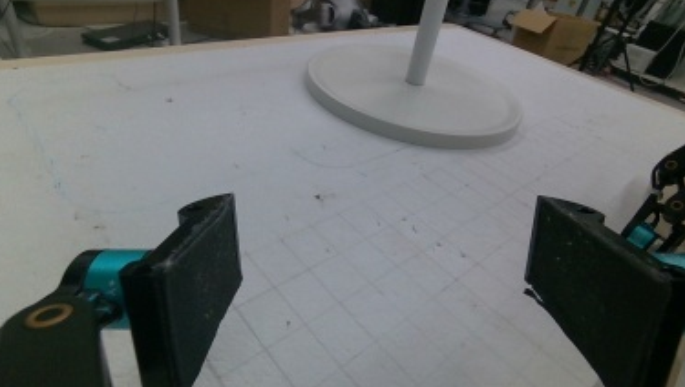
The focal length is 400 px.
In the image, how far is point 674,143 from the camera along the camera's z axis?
0.40m

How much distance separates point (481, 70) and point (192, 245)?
0.49 m

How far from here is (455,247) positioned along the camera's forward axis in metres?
0.22

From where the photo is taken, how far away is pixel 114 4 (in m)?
2.06

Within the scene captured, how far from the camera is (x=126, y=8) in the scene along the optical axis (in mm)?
2071

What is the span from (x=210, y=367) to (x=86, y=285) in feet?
0.29

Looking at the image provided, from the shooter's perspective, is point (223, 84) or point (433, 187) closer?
point (433, 187)

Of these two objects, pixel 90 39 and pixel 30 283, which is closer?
pixel 30 283

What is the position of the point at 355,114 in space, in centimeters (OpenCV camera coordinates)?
(1.0, -6.3, 31.6)

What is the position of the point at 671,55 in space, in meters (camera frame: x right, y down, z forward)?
(2.329, -0.977, 2.783)

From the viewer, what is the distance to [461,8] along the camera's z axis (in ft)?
10.94

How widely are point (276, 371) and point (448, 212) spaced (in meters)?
0.14

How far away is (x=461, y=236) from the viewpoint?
0.23 m

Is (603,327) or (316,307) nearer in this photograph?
(603,327)

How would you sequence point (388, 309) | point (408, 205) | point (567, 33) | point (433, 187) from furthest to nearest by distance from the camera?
point (567, 33)
point (433, 187)
point (408, 205)
point (388, 309)

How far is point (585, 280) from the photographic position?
81 mm

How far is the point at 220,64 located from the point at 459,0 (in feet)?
11.42

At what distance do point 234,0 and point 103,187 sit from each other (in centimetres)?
220.2

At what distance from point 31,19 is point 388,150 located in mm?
2528

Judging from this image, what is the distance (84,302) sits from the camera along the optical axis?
6.3 centimetres

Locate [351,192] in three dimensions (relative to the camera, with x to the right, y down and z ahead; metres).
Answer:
(0.006, -0.001, 0.248)

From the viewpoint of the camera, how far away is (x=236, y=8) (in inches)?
84.09

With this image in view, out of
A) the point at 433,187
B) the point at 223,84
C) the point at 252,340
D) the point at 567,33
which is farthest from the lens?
the point at 567,33
